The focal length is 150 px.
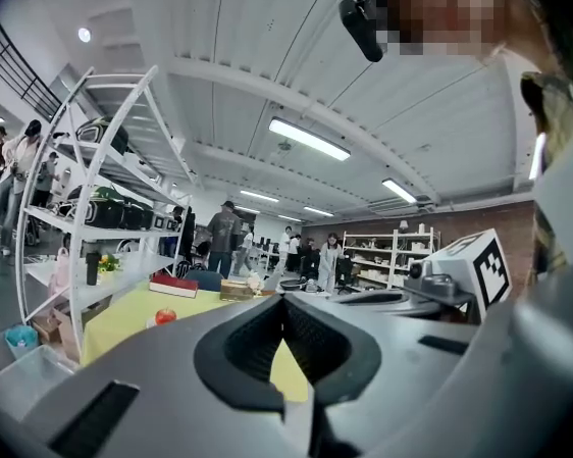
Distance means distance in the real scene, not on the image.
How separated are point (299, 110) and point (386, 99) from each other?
1043mm

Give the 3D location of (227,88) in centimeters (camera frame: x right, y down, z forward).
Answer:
(-72.2, -177.4, 142.3)

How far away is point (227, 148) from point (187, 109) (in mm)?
1190

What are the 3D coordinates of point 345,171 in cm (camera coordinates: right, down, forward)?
(128.2, -122.6, 311.5)

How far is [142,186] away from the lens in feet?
3.659

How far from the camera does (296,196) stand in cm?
521.2

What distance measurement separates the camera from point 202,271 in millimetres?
1182

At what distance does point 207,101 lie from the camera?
1630mm

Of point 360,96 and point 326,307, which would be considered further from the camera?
point 360,96

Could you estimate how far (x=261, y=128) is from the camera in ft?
7.138

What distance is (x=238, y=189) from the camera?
197.61 inches

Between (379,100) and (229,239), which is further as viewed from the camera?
(229,239)

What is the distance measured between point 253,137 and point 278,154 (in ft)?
2.110

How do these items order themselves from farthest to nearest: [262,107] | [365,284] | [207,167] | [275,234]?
1. [275,234]
2. [365,284]
3. [207,167]
4. [262,107]

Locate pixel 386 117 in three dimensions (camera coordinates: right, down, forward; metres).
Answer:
(1.308, -1.394, 1.506)

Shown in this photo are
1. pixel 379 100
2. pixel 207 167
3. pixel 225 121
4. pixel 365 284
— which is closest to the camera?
pixel 379 100

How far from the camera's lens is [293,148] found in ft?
8.638

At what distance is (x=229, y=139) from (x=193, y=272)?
254.8cm

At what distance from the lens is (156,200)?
1901 mm

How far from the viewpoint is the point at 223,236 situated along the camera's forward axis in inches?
89.82

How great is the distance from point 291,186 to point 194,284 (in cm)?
399.4

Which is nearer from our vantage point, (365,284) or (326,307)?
(326,307)

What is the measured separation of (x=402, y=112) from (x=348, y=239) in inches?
179.23
